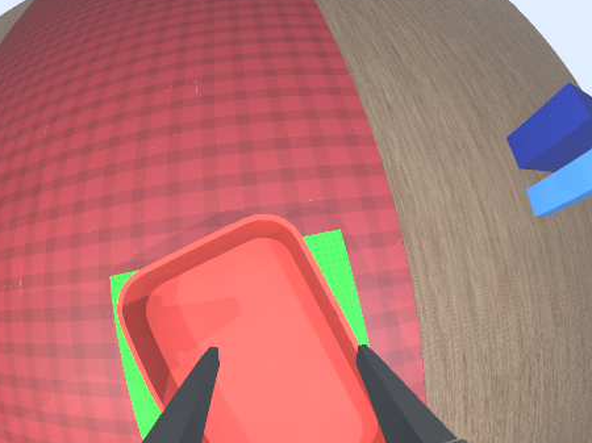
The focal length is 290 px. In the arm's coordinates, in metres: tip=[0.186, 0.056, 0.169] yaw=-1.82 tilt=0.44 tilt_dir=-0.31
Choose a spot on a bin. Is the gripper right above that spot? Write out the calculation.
Bin: at (263, 349)
Going straight down, the gripper lands at: (276, 338)
Offset right in the image ≈ -0.015 m
Offset up in the image ≈ -0.012 m
Image right, in the arm's axes = (cos(yaw), sin(yaw)) = (cos(-1.82), sin(-1.82)) = (-0.247, -0.969)
Image up, in the arm's axes = (-sin(yaw), cos(yaw)) = (0.969, -0.247)
Move = offset right × image right + offset up × image up = -0.015 × (-0.247, -0.969) + (-0.012) × (0.969, -0.247) = (-0.008, 0.017) m
New position = tip + move = (0.186, 0.056) + (-0.008, 0.017) = (0.178, 0.073) m
Distance to move = √((-0.008)² + 0.017²) = 0.019 m
Lined up (within 0.02 m)? 0.019 < 0.02, so yes
